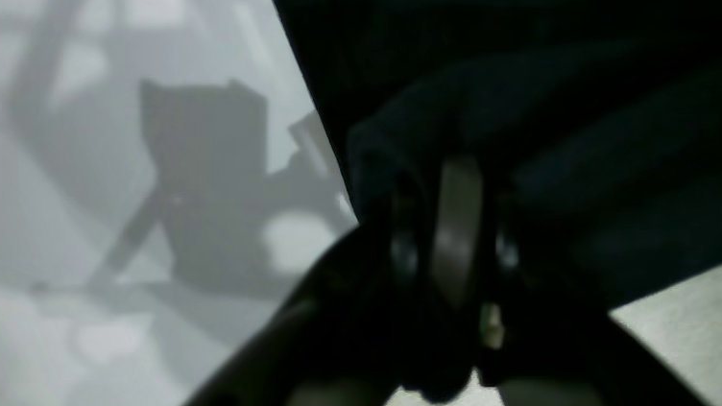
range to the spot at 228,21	19.1 centimetres.
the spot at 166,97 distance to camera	19.9 centimetres.
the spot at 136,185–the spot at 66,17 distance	5.9 centimetres.
